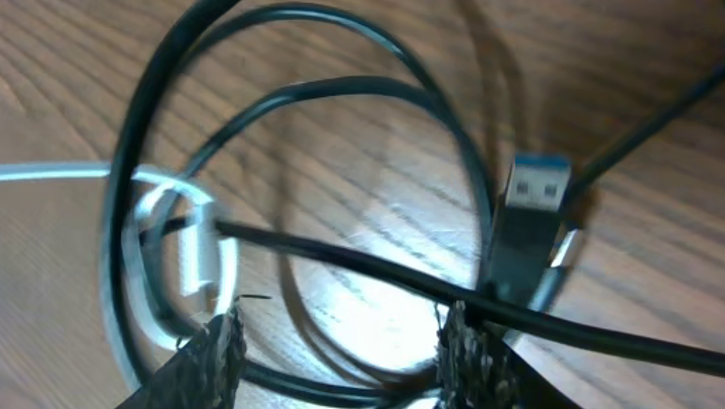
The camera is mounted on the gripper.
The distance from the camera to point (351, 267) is 0.179 m.
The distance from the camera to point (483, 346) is 0.079 m.
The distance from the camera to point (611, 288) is 0.144 m.
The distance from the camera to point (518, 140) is 0.148 m.
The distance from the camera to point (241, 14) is 0.183 m.
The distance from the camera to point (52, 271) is 0.267 m.
